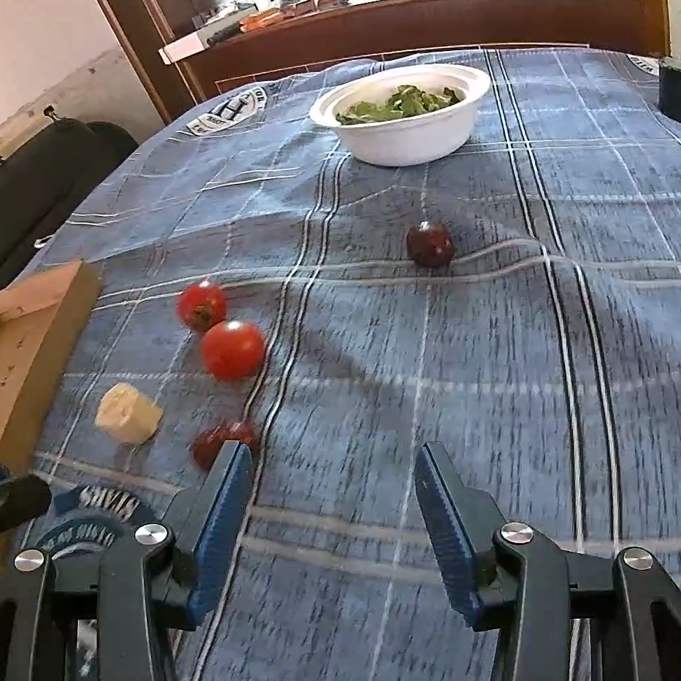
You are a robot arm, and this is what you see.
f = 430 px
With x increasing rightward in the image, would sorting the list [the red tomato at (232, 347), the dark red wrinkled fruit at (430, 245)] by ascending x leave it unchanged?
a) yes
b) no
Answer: a)
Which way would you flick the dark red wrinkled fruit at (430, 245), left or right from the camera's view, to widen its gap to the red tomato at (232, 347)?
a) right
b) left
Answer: a)
